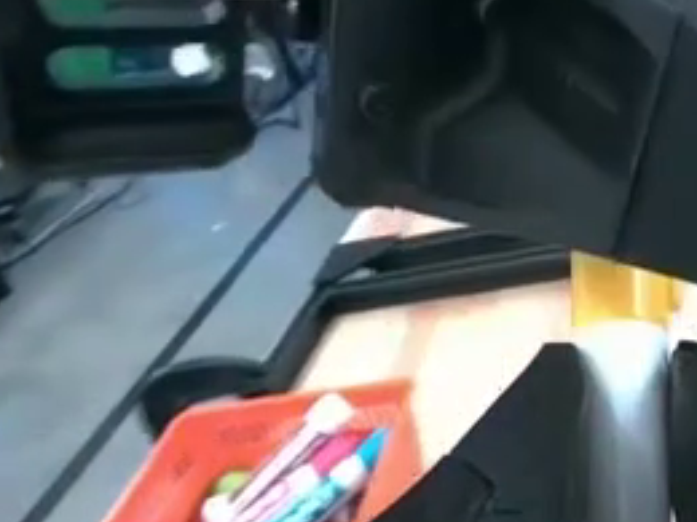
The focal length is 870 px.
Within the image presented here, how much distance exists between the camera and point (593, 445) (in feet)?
0.309

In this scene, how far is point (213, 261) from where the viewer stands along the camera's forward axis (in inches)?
126.99

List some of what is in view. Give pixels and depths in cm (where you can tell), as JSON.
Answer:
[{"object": "orange bin", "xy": [266, 472], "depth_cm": 49.1}, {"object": "yellow cap", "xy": [623, 295]}]

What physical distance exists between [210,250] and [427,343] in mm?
2778

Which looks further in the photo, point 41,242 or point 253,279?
point 41,242

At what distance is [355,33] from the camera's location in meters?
0.105

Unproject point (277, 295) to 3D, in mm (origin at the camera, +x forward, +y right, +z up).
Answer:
(2783, -201, -105)

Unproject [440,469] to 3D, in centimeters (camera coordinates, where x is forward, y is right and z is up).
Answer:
(7.3, 0.8, -1.7)

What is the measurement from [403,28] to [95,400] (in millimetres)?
2662

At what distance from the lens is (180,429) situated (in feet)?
1.766

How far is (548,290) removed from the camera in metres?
0.613

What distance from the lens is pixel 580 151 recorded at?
0.093 m

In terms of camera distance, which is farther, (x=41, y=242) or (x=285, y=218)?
(x=41, y=242)

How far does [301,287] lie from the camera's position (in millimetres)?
2765

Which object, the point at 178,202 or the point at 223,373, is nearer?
the point at 223,373

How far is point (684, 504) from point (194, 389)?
1.772 ft

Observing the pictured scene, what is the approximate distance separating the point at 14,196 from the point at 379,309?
3.785 metres

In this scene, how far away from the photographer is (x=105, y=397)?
2.636 meters
